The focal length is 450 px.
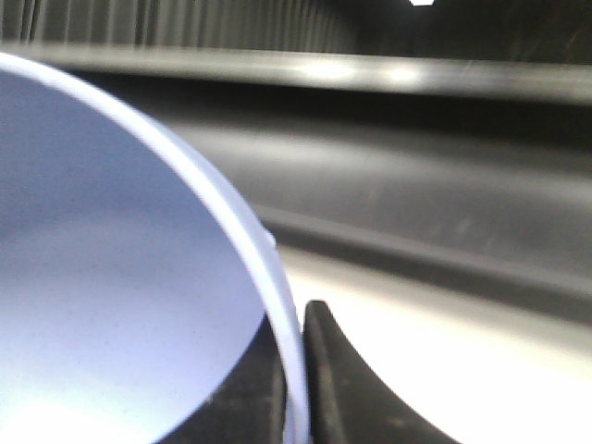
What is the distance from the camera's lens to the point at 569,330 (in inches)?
12.77

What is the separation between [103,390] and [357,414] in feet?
0.37

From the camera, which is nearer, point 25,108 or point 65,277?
point 25,108

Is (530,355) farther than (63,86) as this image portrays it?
Yes

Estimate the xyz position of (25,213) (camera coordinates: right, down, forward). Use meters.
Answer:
(-0.085, 0.000, 0.141)

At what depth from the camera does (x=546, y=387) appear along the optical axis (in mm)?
326

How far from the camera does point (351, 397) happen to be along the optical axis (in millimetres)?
72

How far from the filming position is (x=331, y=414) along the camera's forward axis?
6.8cm

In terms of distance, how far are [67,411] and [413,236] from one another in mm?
265

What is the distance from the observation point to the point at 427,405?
0.36m

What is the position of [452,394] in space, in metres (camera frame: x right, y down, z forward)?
(0.118, 0.141, 0.352)

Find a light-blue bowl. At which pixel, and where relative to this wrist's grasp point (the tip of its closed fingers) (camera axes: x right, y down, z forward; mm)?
(119, 305), offset (-59, -1, 31)

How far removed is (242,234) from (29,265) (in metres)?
0.10

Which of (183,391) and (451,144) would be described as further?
(451,144)

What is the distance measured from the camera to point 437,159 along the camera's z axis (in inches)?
13.52

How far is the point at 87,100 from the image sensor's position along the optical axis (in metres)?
0.09

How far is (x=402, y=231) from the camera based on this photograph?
356mm

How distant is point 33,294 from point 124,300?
29 millimetres
